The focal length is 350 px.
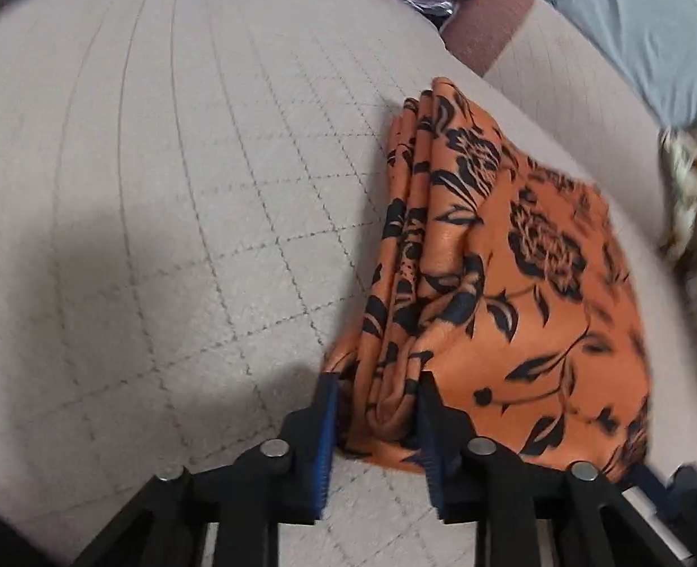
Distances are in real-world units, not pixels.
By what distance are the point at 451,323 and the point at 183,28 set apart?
11.45 inches

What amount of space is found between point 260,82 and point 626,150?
69.1 cm

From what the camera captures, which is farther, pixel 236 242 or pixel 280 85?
pixel 280 85

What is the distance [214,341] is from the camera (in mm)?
121

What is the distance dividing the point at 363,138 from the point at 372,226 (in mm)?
75

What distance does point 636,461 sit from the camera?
14.2 centimetres

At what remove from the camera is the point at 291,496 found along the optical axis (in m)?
0.067

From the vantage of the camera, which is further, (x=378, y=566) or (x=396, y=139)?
(x=396, y=139)

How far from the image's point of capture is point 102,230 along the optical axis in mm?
117

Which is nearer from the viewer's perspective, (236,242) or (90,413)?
(90,413)

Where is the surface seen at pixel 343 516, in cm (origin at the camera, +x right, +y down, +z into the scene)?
(-0.3, 9.0, 11.3)

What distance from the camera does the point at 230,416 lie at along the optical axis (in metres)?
0.112

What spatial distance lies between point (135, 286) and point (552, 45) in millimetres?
677

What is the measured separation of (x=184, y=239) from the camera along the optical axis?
0.133m

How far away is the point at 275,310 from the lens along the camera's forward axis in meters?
0.138

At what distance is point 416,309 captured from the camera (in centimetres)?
13.5

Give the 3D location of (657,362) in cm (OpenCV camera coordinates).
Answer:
(43.0, 10.8, 33.4)

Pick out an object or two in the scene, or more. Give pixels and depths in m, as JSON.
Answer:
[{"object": "beige quilted bed cover", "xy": [146, 187], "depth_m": 0.134}]
